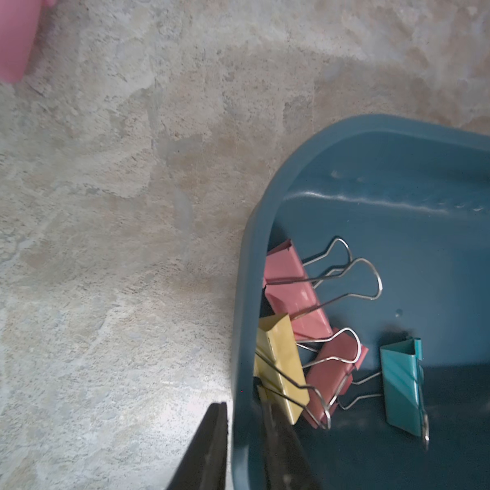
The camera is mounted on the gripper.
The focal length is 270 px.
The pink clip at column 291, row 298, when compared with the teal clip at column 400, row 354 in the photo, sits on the left.
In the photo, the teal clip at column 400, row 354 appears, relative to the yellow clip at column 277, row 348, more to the right.
